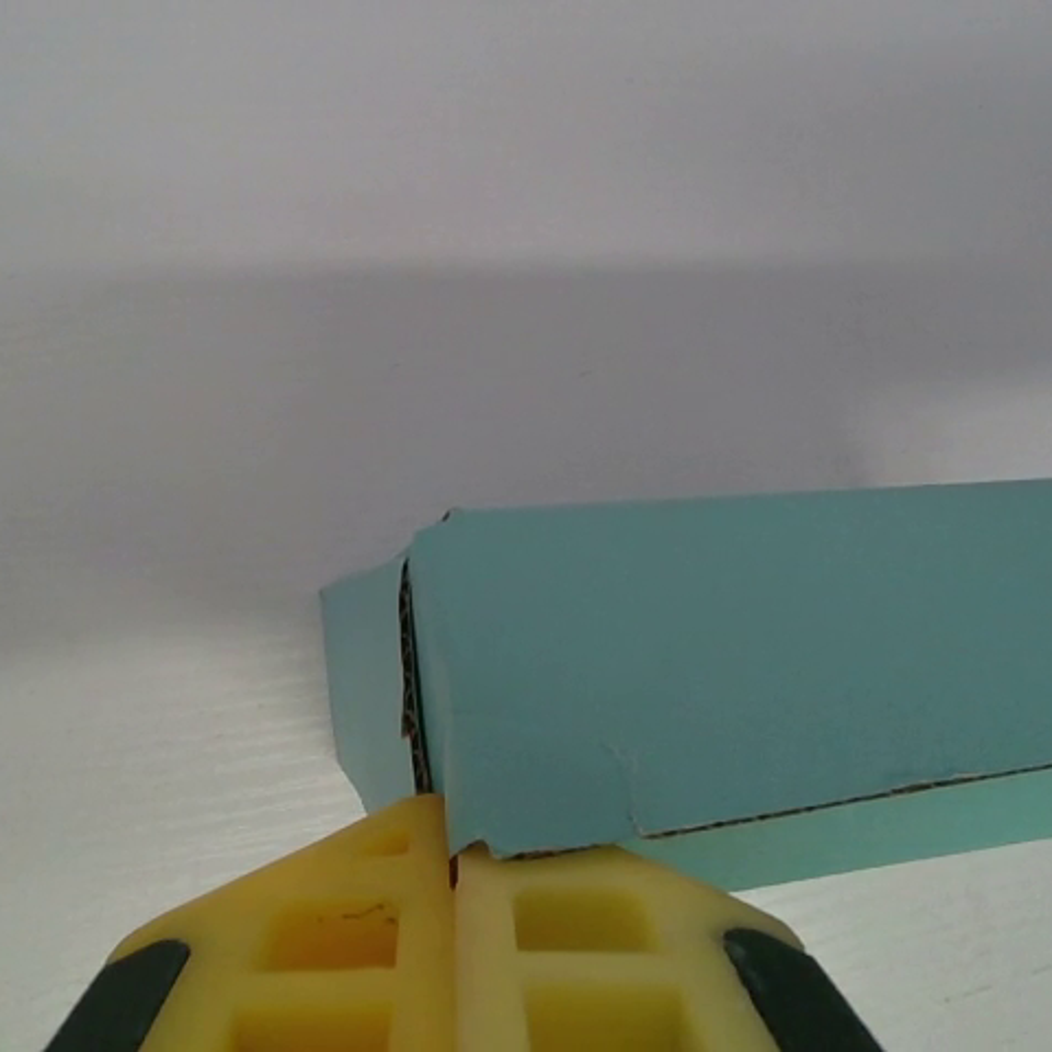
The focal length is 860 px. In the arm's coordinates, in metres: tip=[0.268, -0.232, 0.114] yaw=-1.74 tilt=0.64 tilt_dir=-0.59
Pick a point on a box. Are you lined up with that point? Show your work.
Box: pixel (755, 691)
Spot straight below the gripper: (305, 734)
Offset right in the picture ≈ 0.028 m
Offset up in the picture ≈ 0.017 m
Picture right, in the arm's axes = (cos(yaw), sin(yaw)) = (cos(-1.74), sin(-1.74)) = (-0.168, -0.986)
Picture up, in the arm's axes = (-sin(yaw), cos(yaw)) = (0.986, -0.168)
Move = offset right * picture right + offset up * picture up = 0.028 * (-0.168, -0.986) + 0.017 * (0.986, -0.168) = (0.012, -0.030) m
Target = tip + move = (0.268, -0.232) + (0.012, -0.030) = (0.280, -0.262) m
Length of the move = sqrt(0.012^2 + (-0.030)^2) = 0.032 m
Lined up (within 0.02 m)? 0.032 >= 0.02, so no
